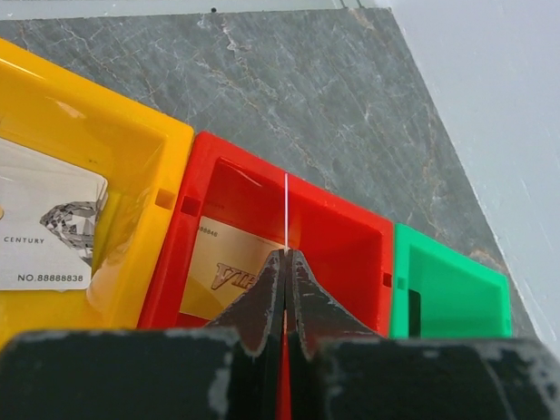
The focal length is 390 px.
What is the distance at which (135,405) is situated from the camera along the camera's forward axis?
3.0 centimetres

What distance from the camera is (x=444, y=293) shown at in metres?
0.288

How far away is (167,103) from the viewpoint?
24.8 cm

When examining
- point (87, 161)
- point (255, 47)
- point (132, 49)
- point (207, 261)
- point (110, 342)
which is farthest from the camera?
point (255, 47)

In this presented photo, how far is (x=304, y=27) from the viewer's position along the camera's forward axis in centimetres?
34.1

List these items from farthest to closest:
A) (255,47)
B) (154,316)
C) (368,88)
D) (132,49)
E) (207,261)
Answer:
(368,88)
(255,47)
(132,49)
(207,261)
(154,316)

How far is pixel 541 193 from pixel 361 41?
0.777 ft

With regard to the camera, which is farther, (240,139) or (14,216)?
(240,139)

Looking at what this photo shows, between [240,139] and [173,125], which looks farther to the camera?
[240,139]

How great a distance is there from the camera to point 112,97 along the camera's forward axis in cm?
14.9

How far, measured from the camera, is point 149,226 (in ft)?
0.473

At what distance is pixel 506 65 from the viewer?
0.370 metres

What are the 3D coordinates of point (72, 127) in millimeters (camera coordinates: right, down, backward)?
(-84, -33, -160)

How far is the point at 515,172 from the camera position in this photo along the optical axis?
1.305 ft

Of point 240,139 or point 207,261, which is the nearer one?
point 207,261

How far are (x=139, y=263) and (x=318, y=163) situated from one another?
195 millimetres

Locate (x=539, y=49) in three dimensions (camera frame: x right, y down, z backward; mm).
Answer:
(235, -145, -346)

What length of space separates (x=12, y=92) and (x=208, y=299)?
130 millimetres

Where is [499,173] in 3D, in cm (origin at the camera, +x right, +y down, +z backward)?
(23.4, -3.9, -41.0)

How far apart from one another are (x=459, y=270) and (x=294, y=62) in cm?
20.5

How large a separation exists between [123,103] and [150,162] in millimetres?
28

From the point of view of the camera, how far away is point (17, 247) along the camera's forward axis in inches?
6.71

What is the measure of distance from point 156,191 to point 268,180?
0.052 meters
